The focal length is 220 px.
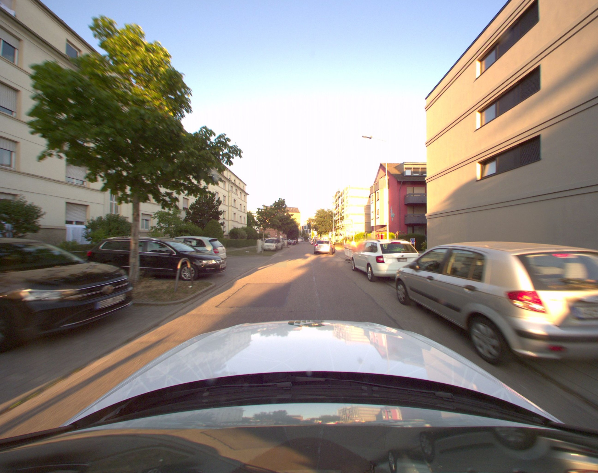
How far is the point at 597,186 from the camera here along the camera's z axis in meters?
7.45

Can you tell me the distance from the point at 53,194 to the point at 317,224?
53.3 metres

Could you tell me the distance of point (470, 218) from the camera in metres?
13.3

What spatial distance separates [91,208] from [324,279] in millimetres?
19910

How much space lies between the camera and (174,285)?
6.52m

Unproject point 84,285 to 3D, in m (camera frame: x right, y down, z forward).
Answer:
(-3.40, 0.77, 3.48)

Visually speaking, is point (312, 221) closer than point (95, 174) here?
No

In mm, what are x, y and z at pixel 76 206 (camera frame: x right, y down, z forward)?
(-16667, -2055, 16454)

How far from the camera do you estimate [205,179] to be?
6664 mm

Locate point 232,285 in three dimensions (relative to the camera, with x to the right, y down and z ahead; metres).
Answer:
(-2.28, 1.61, 7.24)

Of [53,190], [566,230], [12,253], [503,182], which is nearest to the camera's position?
[12,253]

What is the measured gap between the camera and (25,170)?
13.3m

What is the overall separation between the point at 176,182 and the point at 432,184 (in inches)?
688

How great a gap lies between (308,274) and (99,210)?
19319mm

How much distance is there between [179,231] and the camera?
24123 millimetres

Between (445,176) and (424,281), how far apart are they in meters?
14.6

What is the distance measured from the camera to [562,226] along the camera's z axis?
27.9 ft

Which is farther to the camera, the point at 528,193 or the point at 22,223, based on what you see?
the point at 22,223

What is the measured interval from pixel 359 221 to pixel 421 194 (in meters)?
22.1

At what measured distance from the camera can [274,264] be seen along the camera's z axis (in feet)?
41.6

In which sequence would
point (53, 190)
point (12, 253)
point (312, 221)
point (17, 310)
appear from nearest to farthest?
point (17, 310) < point (12, 253) < point (53, 190) < point (312, 221)

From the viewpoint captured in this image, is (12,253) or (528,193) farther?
(528,193)

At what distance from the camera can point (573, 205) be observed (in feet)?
26.6
